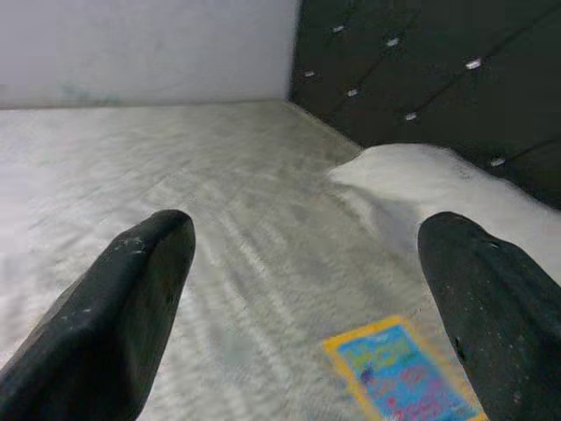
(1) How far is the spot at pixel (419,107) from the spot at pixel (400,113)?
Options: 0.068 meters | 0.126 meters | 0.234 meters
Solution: 0.068 meters
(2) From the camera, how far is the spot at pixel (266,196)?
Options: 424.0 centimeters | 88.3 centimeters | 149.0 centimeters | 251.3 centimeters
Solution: 88.3 centimeters
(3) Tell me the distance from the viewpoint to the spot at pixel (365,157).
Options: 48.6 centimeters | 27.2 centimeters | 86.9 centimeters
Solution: 86.9 centimeters
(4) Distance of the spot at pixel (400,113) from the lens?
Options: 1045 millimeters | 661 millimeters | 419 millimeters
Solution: 1045 millimeters
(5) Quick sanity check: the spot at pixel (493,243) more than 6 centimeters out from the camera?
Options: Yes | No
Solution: Yes
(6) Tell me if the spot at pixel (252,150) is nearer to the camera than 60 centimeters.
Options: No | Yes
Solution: No
